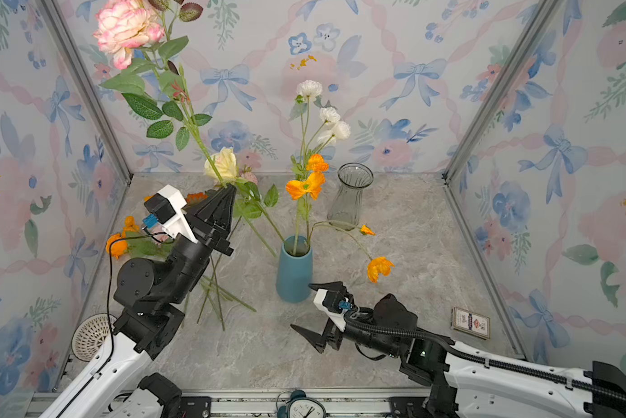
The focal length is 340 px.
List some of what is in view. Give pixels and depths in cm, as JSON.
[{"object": "teal ceramic vase", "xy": [294, 275], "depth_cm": 90.1}, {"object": "white ranunculus flower stem", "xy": [329, 127], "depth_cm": 76.9}, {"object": "clear glass vase", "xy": [344, 211], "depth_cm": 111.4}]
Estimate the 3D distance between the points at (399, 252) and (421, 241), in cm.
8.9
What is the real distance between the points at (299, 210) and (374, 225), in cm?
48.5
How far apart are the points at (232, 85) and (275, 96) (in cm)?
13.1
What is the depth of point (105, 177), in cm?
114.9
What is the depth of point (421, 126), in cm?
111.8
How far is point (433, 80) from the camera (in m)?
0.992
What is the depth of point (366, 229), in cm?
58.4
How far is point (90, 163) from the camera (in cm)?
103.9
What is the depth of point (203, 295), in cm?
94.1
